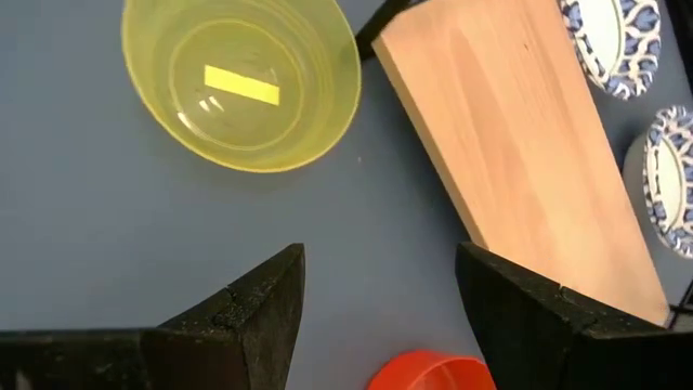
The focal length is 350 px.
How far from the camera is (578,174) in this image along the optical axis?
323 mm

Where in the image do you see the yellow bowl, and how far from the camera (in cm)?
(240,80), 22.1 cm

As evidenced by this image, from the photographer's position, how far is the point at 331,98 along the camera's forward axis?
0.23 m

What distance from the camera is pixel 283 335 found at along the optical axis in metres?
0.08

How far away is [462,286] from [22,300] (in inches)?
8.07

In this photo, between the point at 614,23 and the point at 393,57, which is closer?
the point at 393,57

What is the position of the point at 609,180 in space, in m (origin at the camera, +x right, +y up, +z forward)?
(0.259, 0.017, 0.347)

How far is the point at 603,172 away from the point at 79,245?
42.7 centimetres

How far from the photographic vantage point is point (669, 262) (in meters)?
0.48

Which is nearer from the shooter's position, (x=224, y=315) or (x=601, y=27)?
(x=224, y=315)

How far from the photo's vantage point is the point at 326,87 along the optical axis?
231 millimetres

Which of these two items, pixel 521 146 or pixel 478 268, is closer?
pixel 478 268

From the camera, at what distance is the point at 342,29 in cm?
22.1

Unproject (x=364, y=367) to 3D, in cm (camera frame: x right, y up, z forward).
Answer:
(1.1, -12.0, 24.6)

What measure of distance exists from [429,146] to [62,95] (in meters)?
0.22

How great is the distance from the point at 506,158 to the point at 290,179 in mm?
172

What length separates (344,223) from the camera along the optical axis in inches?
9.69

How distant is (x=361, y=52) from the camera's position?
0.797ft
